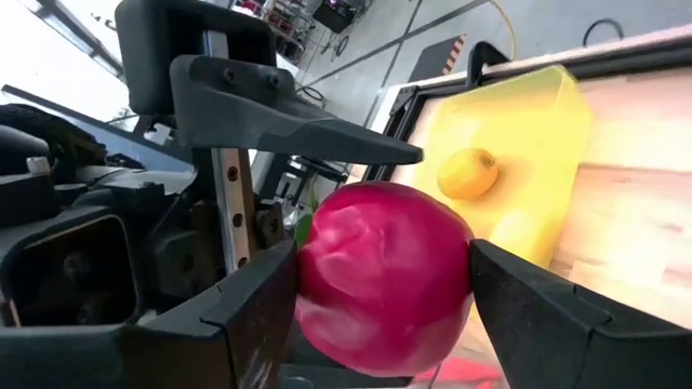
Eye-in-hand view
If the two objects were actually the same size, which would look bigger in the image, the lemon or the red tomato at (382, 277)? the red tomato
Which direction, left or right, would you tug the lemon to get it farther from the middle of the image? right
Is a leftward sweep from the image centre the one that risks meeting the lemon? no
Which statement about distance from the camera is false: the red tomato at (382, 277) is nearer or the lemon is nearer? the lemon is nearer
